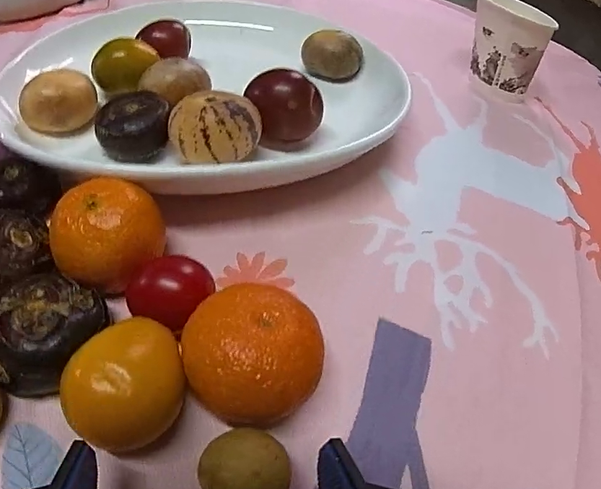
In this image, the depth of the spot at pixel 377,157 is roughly 24.8 centimeters.
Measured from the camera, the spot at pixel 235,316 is 12.9 centimeters away.
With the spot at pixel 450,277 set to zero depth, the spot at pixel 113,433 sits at -8.7 centimeters.
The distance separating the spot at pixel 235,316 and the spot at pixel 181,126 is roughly 10.1 centimeters.
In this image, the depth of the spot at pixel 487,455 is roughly 14.1 centimeters.
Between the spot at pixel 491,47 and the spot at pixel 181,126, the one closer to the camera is the spot at pixel 181,126.
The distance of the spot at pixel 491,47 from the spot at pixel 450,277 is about 23.7 centimeters.
